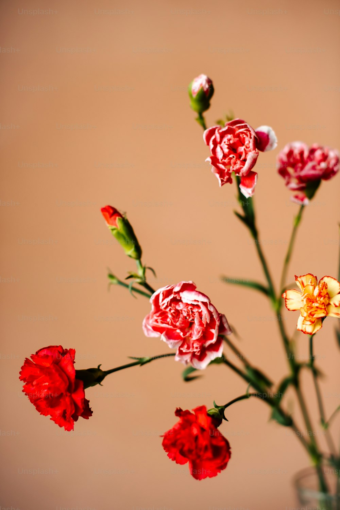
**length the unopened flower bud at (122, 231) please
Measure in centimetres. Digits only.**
3.6

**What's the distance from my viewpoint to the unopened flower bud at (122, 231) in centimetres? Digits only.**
36.4

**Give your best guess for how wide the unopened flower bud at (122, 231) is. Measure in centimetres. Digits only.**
1.1

